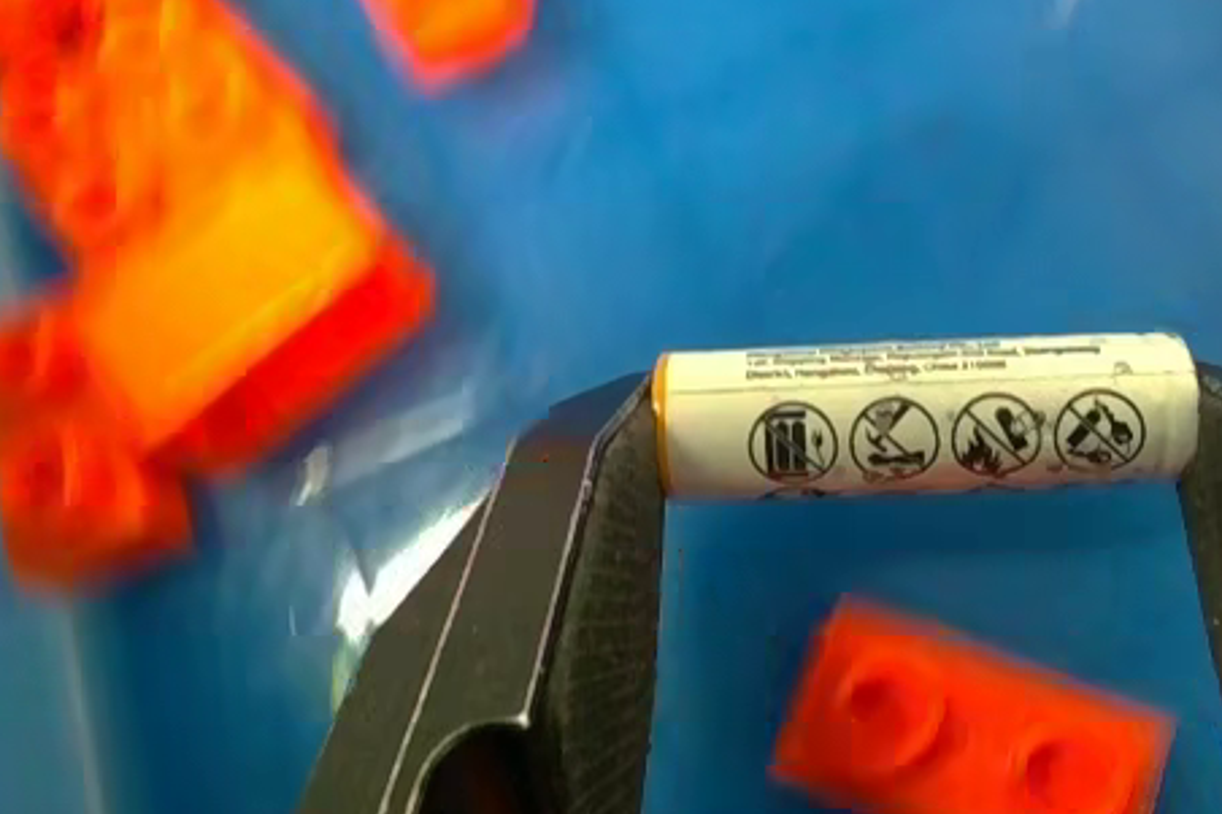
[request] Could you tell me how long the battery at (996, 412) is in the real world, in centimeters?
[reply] 4.8 cm
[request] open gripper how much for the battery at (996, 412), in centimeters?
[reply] 1.3 cm
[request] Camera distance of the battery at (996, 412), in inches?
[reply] 3.7 in
